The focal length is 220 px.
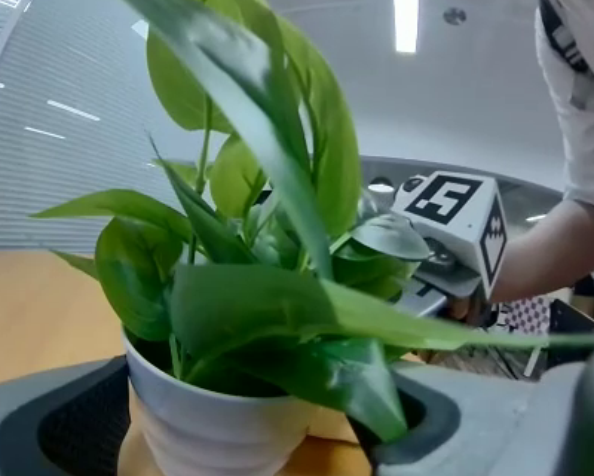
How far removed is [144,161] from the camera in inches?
32.88

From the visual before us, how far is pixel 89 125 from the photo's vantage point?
22.01 inches

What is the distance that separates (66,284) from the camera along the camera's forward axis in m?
0.248

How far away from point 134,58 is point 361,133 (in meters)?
3.049

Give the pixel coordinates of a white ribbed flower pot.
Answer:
(210, 430)

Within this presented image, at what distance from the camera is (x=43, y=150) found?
0.414 m

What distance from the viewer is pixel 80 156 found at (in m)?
0.549

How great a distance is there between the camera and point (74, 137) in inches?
20.21

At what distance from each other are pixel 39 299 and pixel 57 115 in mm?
721

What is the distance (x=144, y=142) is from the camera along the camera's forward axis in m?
0.819

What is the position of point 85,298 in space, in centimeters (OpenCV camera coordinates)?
(-31.1, 9.0, 23.3)

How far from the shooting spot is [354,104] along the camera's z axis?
3123mm

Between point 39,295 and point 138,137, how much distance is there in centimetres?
86.3

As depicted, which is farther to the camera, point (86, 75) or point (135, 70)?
point (135, 70)

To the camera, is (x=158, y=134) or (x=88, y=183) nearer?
(x=88, y=183)

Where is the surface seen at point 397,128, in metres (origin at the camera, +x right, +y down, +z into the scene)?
(1.432, -1.497, 2.977)

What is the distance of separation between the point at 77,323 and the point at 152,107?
1.046m

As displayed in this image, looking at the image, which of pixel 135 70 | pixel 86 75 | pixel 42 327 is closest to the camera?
pixel 42 327
